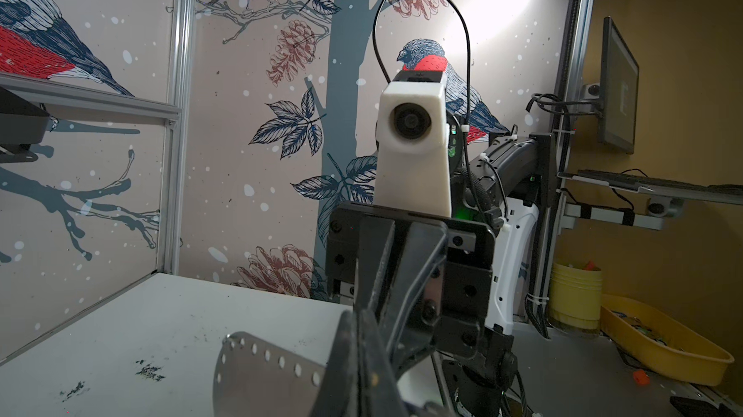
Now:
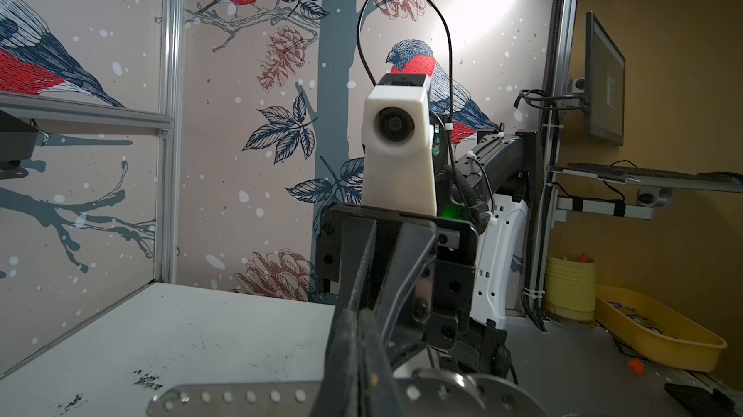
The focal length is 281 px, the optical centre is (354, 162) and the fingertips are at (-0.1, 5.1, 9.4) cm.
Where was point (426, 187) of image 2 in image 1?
[441, 187]
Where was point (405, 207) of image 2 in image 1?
[419, 208]
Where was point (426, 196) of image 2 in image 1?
[441, 196]
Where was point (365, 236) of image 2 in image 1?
[383, 237]
